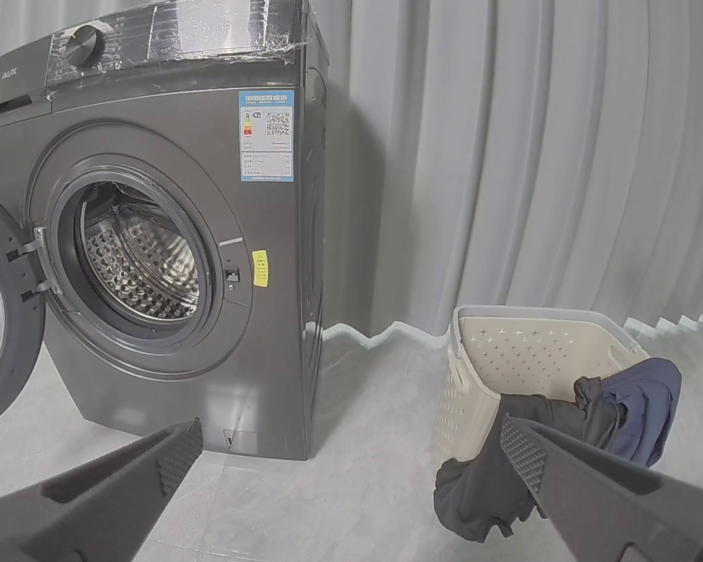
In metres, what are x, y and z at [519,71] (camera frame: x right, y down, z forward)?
(0.488, -0.596, 0.749)

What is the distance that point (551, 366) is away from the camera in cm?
67.3

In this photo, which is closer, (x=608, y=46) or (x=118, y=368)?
(x=118, y=368)

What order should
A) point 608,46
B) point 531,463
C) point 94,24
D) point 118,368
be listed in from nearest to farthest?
1. point 531,463
2. point 94,24
3. point 118,368
4. point 608,46

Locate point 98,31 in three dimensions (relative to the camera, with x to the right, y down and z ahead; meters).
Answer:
(-0.329, -0.320, 0.274)

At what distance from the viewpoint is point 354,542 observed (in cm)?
51.4

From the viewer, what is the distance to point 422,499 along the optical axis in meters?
0.599

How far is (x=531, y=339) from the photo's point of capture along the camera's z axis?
0.648 m

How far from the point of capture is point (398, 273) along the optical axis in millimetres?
1053

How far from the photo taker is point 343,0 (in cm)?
68.9

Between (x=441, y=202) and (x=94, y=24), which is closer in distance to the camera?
(x=94, y=24)

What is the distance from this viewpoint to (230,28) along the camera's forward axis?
0.288 m

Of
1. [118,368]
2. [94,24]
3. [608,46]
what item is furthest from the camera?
[608,46]

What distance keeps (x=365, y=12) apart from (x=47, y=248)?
0.930 meters

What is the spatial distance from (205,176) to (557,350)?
0.771m

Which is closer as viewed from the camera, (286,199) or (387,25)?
(286,199)

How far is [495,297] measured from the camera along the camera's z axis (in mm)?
1034

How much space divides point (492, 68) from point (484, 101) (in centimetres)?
11.1

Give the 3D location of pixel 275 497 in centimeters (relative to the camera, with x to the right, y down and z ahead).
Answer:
(-15.6, 45.2, 58.8)

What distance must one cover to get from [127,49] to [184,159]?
16.6 centimetres

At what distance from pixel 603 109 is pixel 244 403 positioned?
1.311 metres

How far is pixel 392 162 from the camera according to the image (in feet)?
2.784

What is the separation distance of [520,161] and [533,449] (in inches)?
38.33
